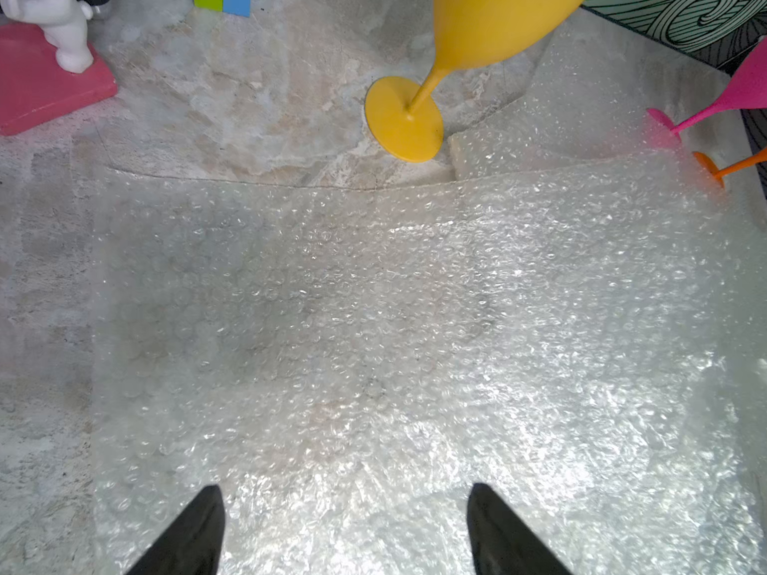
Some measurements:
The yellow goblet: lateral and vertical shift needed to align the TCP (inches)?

right 2.9 inches, then up 5.1 inches

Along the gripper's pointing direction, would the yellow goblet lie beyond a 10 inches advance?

no

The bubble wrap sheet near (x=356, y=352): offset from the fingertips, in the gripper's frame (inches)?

right 0.3 inches, then down 1.6 inches, then forward 4.9 inches

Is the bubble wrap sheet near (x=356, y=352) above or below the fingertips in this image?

above

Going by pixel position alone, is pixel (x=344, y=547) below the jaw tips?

yes

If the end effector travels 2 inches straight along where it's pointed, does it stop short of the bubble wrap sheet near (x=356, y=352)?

yes

